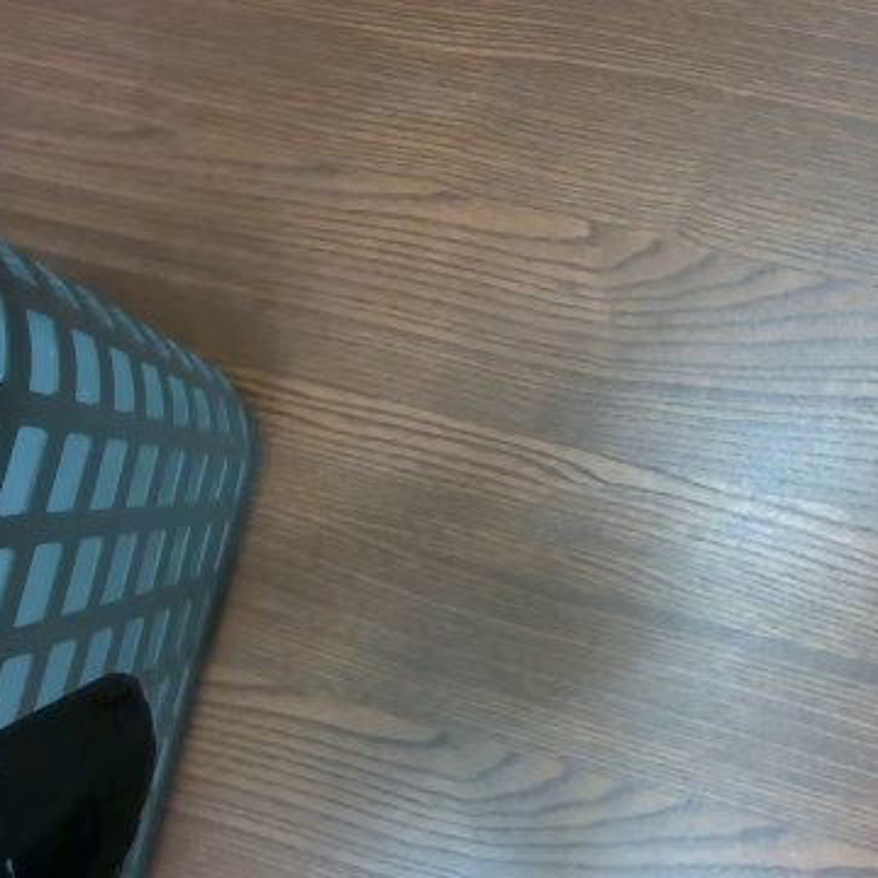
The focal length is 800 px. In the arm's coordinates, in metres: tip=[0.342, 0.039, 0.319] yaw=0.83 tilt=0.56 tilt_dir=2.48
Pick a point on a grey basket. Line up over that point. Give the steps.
Grey basket: pixel (13, 462)
Spot straight below the gripper: (587, 565)
Error right in the image ≈ -0.156 m
Error up in the image ≈ 0.039 m
Image right, in the arm's axes = (cos(yaw), sin(yaw)) = (cos(0.83), sin(0.83)) = (0.675, 0.738)
Image up, in the arm's axes = (-sin(yaw), cos(yaw)) = (-0.738, 0.675)
Move = error right × image right + error up × image up = -0.156 × (0.675, 0.738) + 0.039 × (-0.738, 0.675) = (-0.134, -0.089) m
Goal = tip + move = (0.342, 0.039) + (-0.134, -0.089) = (0.208, -0.050) m
Length of the move = √((-0.134)² + (-0.089)²) = 0.161 m
Already lined up (within 0.02 m)? 0.161 ≥ 0.02, so no
